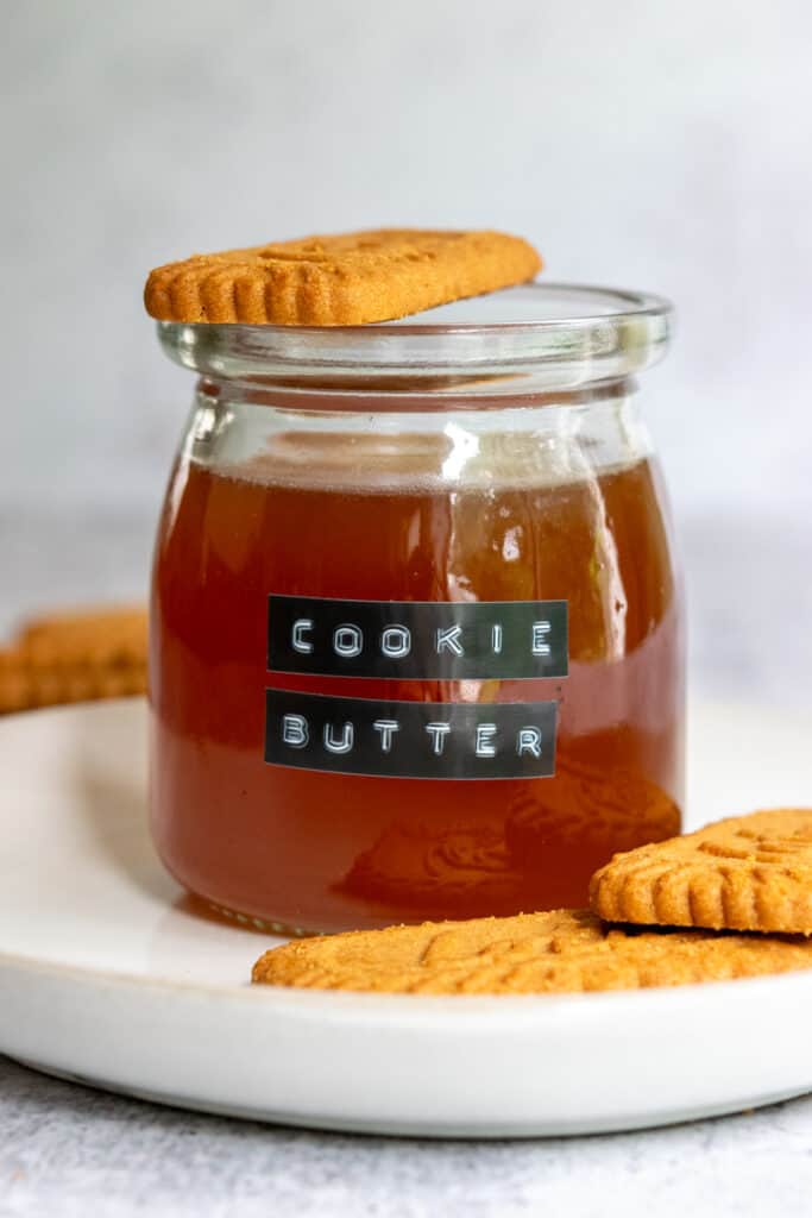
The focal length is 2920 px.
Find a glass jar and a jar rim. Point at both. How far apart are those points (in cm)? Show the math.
Glass jar: pixel (417, 615), depth ≈ 35.1 cm
Jar rim: pixel (447, 346), depth ≈ 35.0 cm
Gap in the image plane ≈ 3.2 cm
Depth gap = 35.1 − 35.0 = 0.1 cm
Straight-line distance = √(gap in the image plane² + depth gap²) = √(3.2² + 0.1²) = 3.2 cm
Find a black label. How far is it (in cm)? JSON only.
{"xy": [419, 638], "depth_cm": 35.1}
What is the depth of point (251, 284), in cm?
34.1
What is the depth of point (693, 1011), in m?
0.31
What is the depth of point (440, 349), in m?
0.35
